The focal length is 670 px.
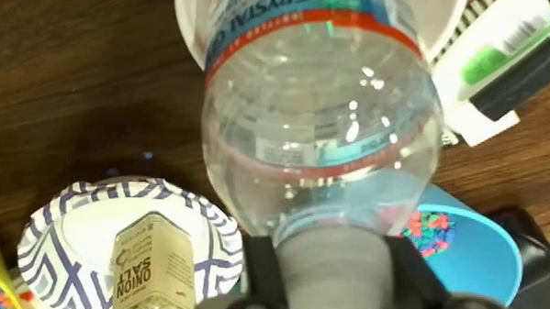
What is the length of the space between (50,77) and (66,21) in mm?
39

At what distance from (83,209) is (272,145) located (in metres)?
0.303

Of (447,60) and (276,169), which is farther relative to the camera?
(447,60)

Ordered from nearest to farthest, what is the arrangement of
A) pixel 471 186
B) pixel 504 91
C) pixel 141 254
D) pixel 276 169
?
pixel 276 169, pixel 504 91, pixel 141 254, pixel 471 186

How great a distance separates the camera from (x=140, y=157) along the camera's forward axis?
1.421 ft

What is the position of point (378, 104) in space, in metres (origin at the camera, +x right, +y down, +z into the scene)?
(0.025, -0.012, 0.167)

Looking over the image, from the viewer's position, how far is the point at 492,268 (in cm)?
47.8

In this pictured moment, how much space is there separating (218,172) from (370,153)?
0.040 metres

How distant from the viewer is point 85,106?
0.403m

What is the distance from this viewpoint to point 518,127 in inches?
18.33

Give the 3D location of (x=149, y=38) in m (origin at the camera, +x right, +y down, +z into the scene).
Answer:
(-0.071, -0.065, 0.378)

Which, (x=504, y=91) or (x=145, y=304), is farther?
(x=145, y=304)

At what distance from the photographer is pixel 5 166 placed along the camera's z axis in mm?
429

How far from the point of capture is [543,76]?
35.2 centimetres

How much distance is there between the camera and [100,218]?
448 millimetres

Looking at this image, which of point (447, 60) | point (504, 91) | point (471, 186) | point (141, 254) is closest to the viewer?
point (504, 91)

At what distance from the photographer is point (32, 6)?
35.7 cm

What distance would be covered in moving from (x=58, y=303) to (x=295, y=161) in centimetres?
36.5

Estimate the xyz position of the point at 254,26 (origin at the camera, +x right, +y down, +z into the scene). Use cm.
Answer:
(-0.5, -3.3, 17.4)

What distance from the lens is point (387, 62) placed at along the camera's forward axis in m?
0.171

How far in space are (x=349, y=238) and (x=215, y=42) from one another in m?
0.069

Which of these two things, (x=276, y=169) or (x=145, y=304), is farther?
(x=145, y=304)
